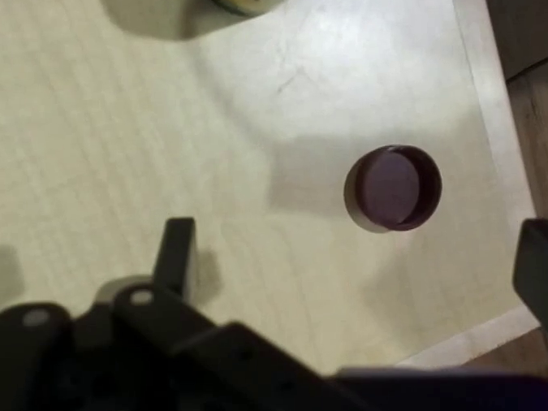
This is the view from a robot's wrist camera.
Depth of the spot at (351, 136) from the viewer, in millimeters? 280 mm.
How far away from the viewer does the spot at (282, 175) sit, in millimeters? 272 mm.
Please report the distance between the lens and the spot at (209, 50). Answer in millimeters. 255 mm.
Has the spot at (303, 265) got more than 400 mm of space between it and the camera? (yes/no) No.
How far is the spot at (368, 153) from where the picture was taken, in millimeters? 284 mm.
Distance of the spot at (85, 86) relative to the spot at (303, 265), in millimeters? 126 mm.
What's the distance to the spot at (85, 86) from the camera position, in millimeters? 241 mm.
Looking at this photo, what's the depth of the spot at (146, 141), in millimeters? 252 mm.
